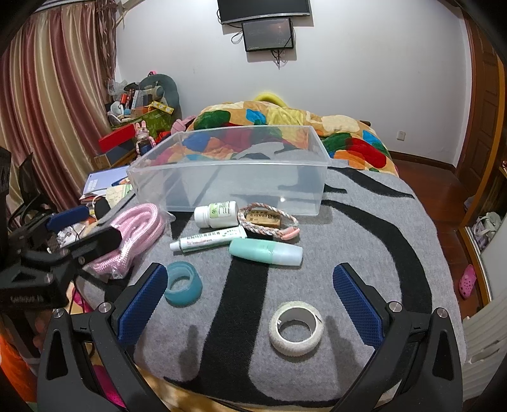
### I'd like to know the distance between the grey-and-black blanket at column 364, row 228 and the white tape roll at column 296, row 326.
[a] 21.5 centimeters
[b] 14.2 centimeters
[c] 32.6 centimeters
[b] 14.2 centimeters

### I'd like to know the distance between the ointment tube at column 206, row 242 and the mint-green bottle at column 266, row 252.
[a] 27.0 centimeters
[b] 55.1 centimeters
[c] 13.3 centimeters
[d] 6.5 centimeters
[d] 6.5 centimeters

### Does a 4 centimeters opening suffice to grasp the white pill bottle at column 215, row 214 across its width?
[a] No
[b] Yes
[b] Yes

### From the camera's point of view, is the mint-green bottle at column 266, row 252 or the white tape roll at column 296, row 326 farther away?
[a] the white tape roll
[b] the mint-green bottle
[b] the mint-green bottle

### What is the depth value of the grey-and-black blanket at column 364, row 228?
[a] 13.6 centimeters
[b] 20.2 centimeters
[b] 20.2 centimeters

